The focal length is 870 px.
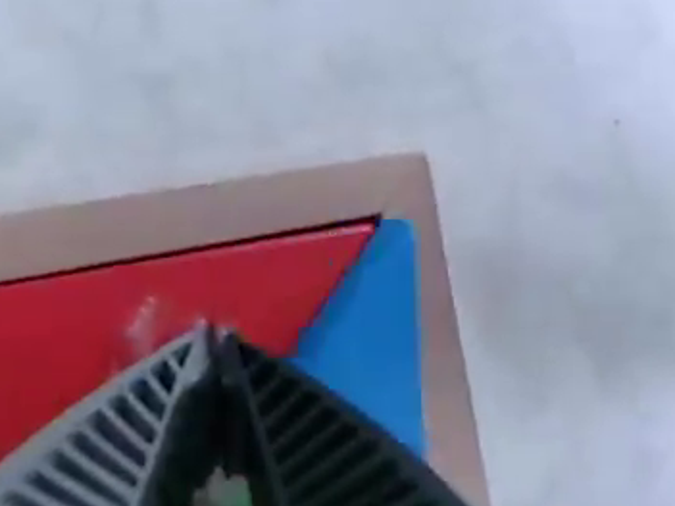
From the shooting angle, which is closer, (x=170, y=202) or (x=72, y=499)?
(x=72, y=499)

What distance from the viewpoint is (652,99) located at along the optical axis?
160mm

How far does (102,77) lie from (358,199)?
44 mm

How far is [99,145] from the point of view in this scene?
0.426 feet

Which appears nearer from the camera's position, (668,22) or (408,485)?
(408,485)

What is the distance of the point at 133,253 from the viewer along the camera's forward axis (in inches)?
4.83

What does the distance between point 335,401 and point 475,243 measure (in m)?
0.05

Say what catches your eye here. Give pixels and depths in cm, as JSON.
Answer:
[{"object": "square wooden tray", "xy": [39, 235], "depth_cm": 11.9}]

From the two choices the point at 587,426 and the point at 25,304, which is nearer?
the point at 25,304

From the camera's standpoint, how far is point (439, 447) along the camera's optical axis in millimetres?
137

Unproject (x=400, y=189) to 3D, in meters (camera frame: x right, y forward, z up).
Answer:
(0.010, 0.136, 0.010)

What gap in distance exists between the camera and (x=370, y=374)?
5.22 inches

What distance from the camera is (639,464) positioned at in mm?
157

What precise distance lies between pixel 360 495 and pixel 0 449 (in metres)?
0.05

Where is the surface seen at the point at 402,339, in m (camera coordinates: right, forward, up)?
(0.010, 0.135, -0.013)

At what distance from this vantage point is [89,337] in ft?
0.39

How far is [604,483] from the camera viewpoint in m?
0.15

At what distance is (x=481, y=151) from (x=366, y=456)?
0.220 ft
